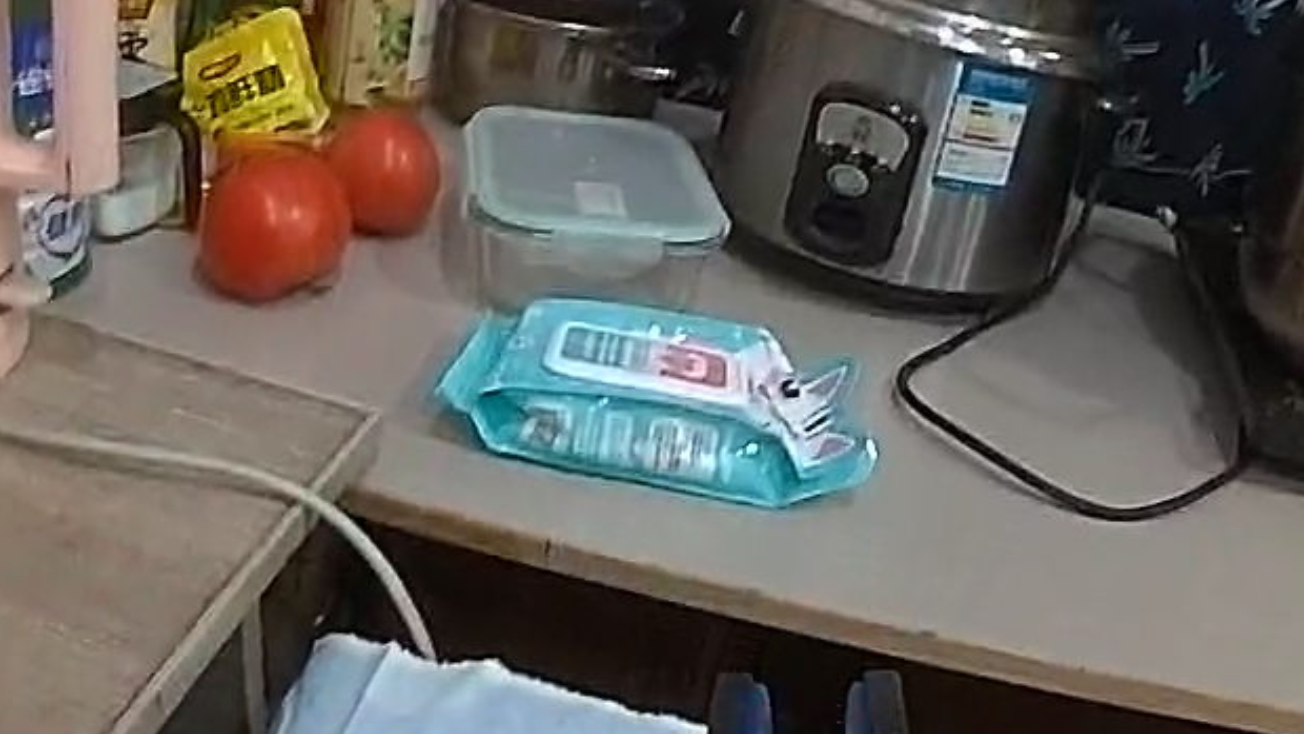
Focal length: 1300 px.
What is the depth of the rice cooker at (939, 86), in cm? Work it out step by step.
Actual span ≈ 23.5 cm
Edge pixels: (743, 43), (1102, 123)
Span in pixels = √((1102 - 743)² + (123 - 43)²) = 368 px
Distance from the camera = focal length · actual span / span in pixels = 1300 · 23.5 / 368 = 83.0 cm
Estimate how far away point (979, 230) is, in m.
0.804
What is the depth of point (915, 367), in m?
0.760
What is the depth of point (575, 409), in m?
0.581
